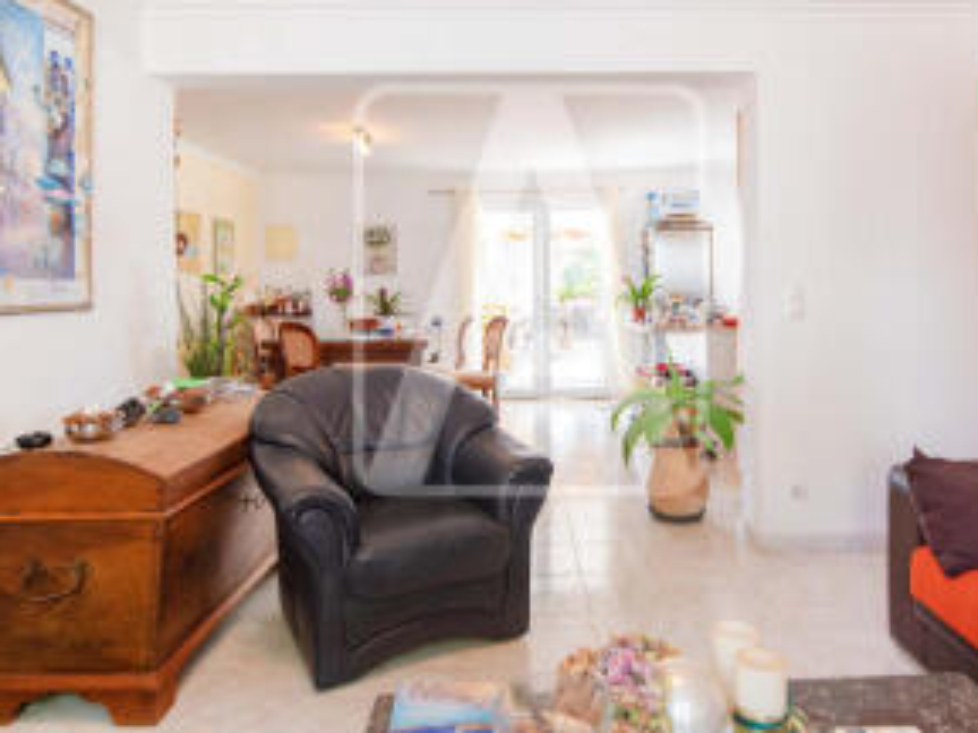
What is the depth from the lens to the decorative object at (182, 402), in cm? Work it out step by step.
Edges: (146, 407), (214, 393)
Actual size across the line of sight ≈ 25.6 cm
Apparent size = sqrt((214 - 146)^2 + (407 - 393)^2) = 69 px
Focal length ≈ 670 px
Distance = focal length * actual size / apparent size = 670 * 25.6 / 69 = 248.6 cm
